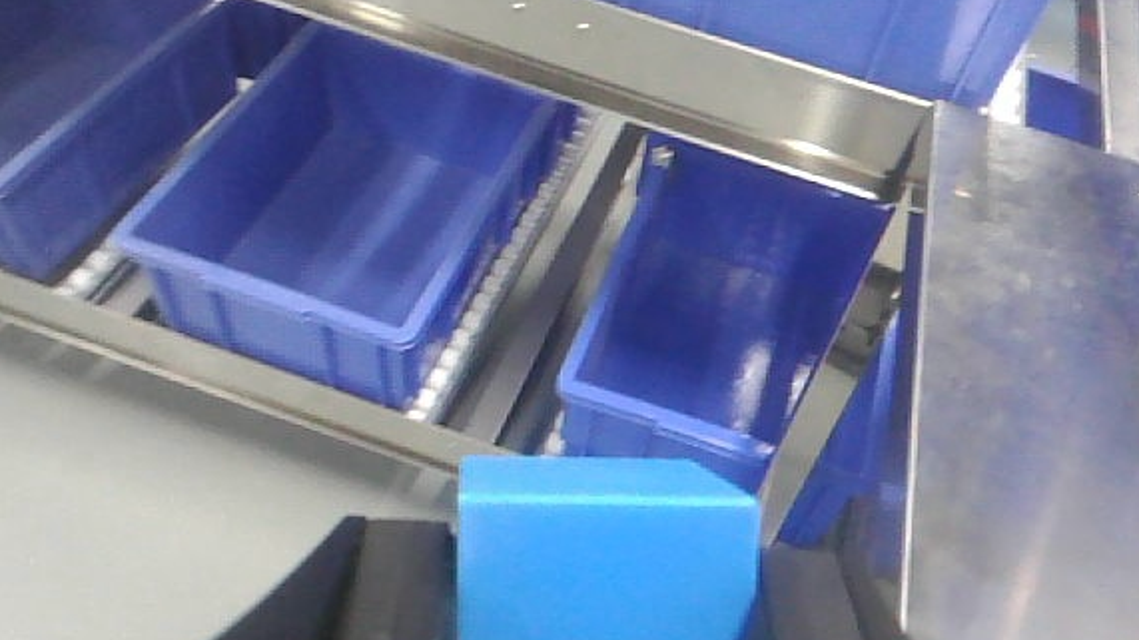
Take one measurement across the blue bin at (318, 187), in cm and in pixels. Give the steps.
True size ≈ 34.5 cm
Opposite edges: (218, 128), (476, 280)
Size in pixels = √((476 − 218)² + (280 − 128)²) = 299 px
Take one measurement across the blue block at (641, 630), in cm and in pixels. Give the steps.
True size ≈ 3.2 cm
Opposite edges: (460, 626), (743, 633)
Size in pixels = √((743 − 460)² + (633 − 626)²) = 283 px
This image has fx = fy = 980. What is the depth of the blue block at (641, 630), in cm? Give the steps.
Depth = focal length × true size / size in pixels = 980 × 3.2 / 283 = 11.1 cm
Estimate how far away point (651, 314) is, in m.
1.256
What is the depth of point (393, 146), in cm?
139.8
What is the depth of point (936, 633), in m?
0.398
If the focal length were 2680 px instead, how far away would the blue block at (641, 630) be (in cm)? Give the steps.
Depth = focal length × true size / size in pixels = 2680 × 3.2 / 283 = 30.3 cm
